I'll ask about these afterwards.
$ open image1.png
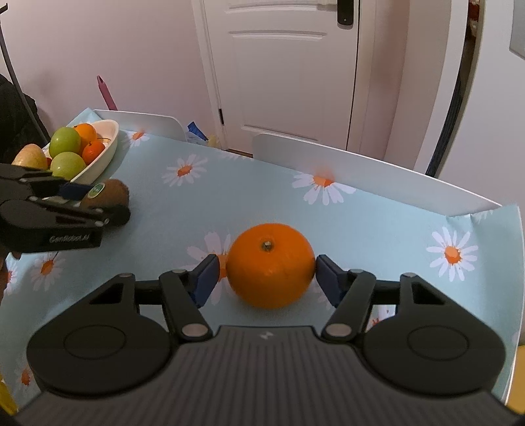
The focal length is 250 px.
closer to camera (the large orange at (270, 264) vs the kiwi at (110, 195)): large orange
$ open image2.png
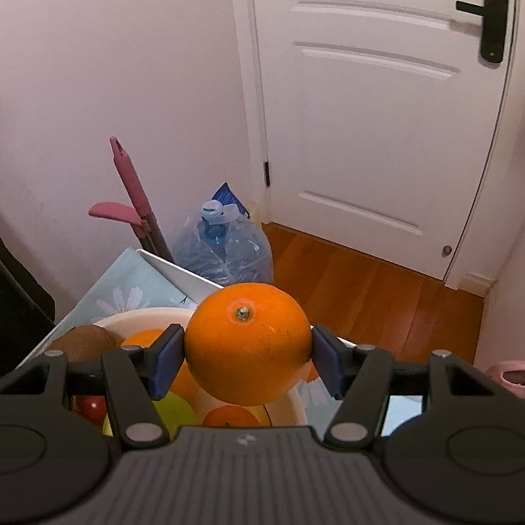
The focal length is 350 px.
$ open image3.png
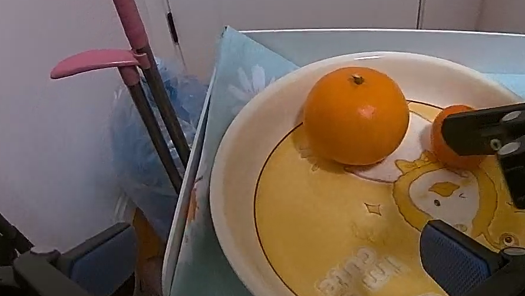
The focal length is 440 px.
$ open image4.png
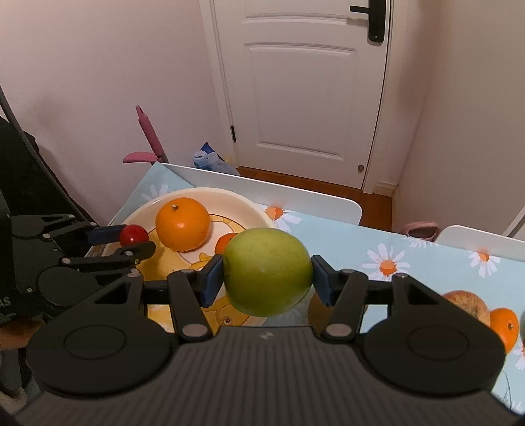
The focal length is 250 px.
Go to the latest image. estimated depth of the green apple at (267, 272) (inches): 4
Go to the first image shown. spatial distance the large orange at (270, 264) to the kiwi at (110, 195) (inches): 7
